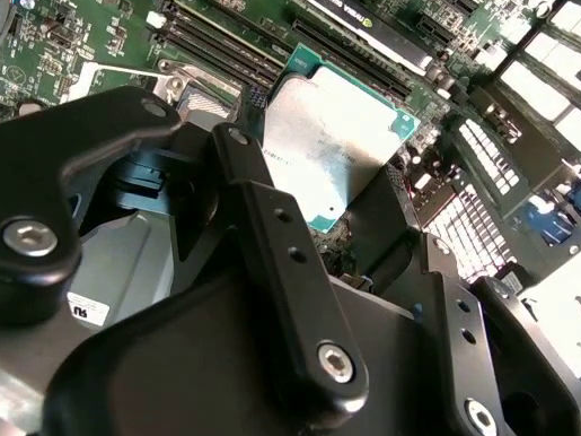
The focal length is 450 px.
farther from viewpoint point x=122, y=230 vs the green motherboard at x=97, y=26: Point x=122, y=230
viewer distance to the cpu at x=333, y=145: 15 cm
depth to point x=102, y=246: 32 cm
camera-nearest of point x=132, y=81 and point x=322, y=373: Point x=322, y=373
depth offset point x=144, y=81 relative to point x=128, y=208: 20 cm
estimated depth of point x=464, y=258: 28 cm
